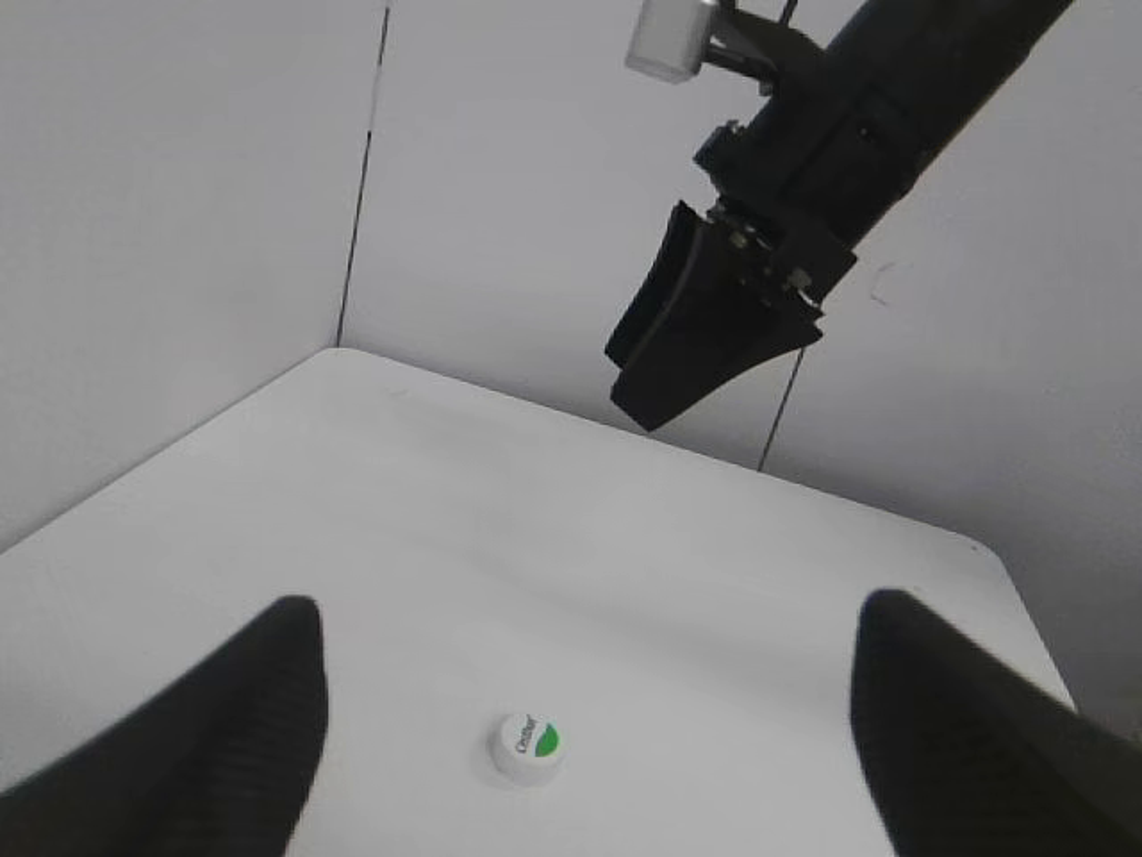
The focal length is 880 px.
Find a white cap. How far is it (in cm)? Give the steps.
Pixel: (525, 741)
Edges: (491, 748), (562, 748)
Size in pixels = 562 - 491 = 71 px
Physical size ~ 3.1 cm
Distance = focal length * physical size / size in pixels = 880 * 3.1 / 71 = 38.4 cm
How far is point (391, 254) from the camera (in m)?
0.767
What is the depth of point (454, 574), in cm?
50.5
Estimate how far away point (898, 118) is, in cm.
27.9
